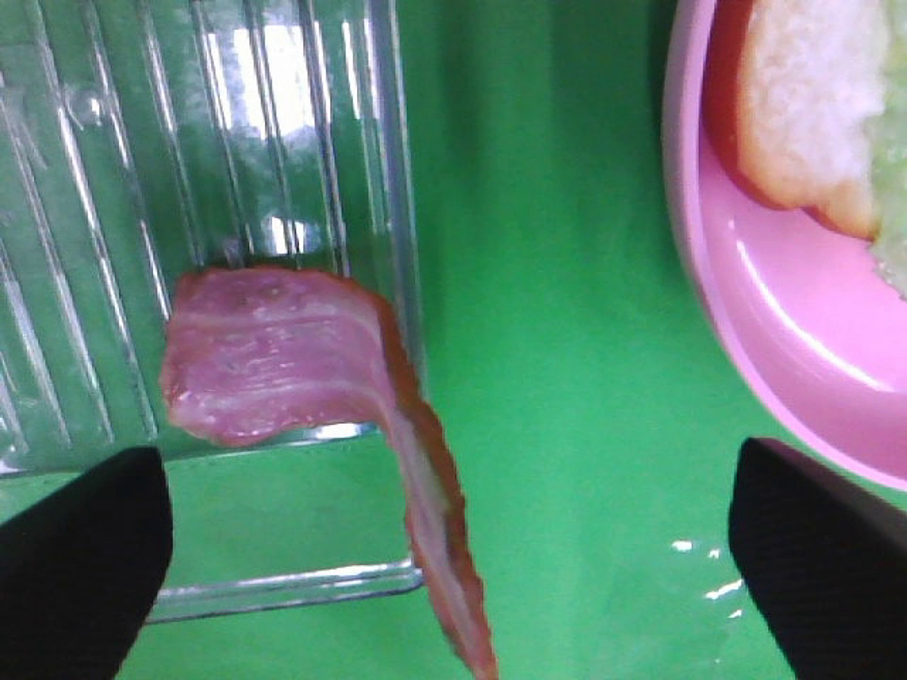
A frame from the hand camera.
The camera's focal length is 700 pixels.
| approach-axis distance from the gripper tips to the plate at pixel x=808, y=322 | 6.6 cm |
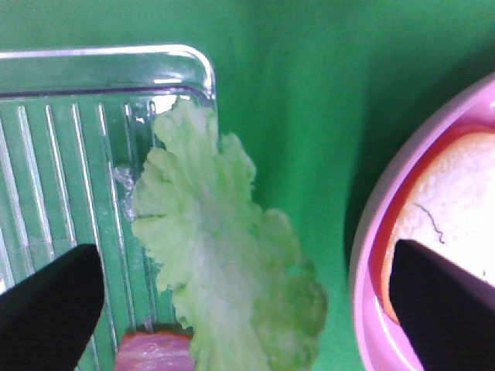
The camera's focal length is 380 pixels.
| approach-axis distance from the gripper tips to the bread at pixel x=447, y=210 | 4.3 cm |
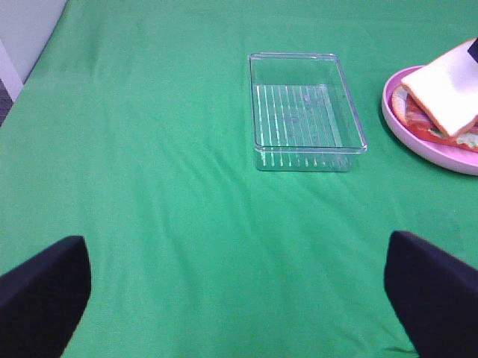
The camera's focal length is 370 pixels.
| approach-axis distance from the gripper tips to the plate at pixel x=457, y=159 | 32.3 cm |
